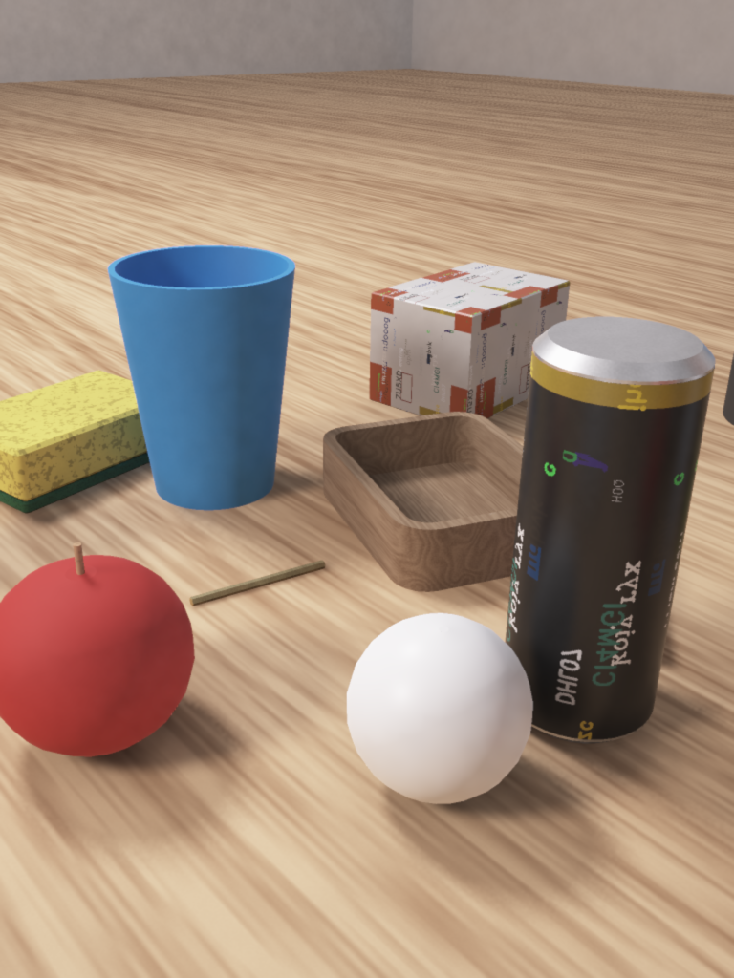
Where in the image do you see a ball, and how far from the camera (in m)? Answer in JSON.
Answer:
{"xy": [440, 708], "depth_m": 0.275}

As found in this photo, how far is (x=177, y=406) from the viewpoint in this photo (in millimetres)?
450

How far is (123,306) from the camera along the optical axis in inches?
17.23

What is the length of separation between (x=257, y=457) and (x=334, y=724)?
0.17 meters

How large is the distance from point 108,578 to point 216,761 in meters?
0.07

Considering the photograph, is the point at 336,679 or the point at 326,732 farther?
the point at 336,679

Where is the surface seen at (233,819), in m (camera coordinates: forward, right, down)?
(0.298, -0.040, 0.100)

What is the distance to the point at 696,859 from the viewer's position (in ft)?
0.94

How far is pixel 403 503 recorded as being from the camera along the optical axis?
0.48m

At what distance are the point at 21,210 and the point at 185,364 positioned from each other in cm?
82.7

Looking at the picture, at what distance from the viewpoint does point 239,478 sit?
1.556ft

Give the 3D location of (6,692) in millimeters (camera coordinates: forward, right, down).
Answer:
(295, -108, 61)

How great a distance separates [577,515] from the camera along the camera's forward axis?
0.960 feet

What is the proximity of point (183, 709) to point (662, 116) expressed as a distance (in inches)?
90.47

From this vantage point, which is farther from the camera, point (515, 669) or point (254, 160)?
point (254, 160)

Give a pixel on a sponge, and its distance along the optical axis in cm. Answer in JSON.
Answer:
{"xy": [68, 439], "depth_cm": 47.9}

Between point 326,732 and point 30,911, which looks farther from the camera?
point 326,732

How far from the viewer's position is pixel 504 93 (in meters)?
2.84

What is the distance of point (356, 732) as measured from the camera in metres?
0.29
